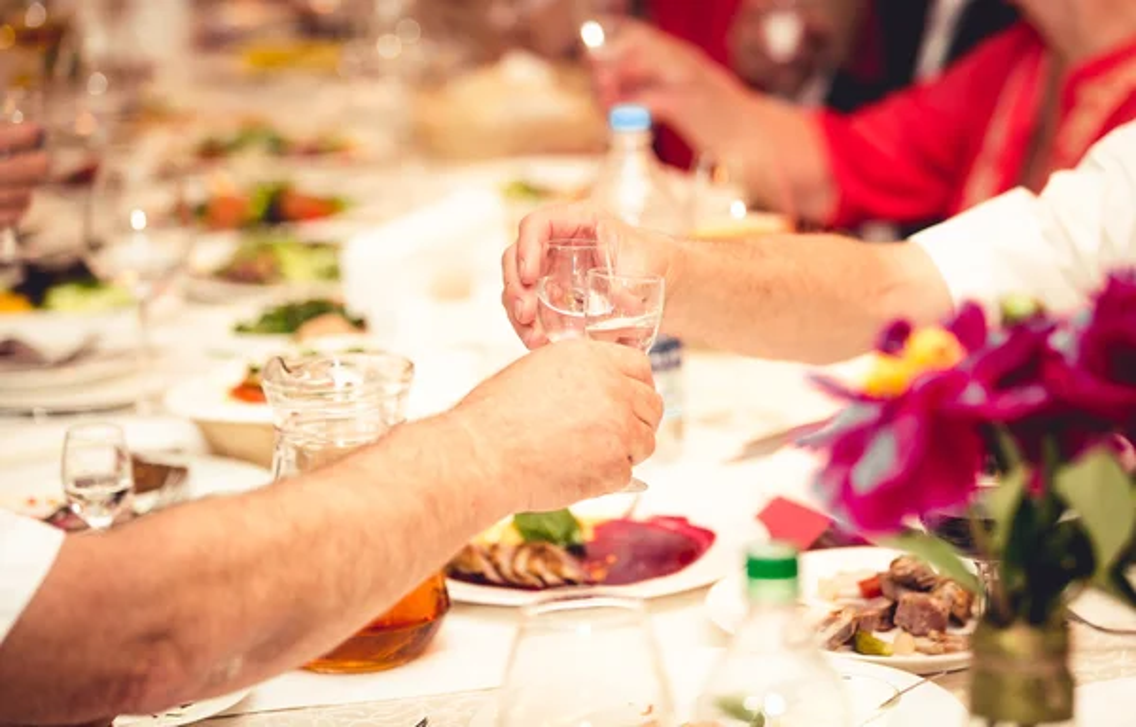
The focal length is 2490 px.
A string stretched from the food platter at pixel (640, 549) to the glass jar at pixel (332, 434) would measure twenty-eight centimetres.
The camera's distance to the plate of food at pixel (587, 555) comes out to one hundred seventy-five centimetres.
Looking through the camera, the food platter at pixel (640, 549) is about one hundred seventy-six centimetres away.
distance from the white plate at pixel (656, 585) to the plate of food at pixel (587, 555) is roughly eight centimetres
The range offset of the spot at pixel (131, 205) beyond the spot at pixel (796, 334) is forty-one centimetres.
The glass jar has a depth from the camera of one hundred sixty centimetres.
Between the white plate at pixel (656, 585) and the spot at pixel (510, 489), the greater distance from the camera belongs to the white plate at pixel (656, 585).
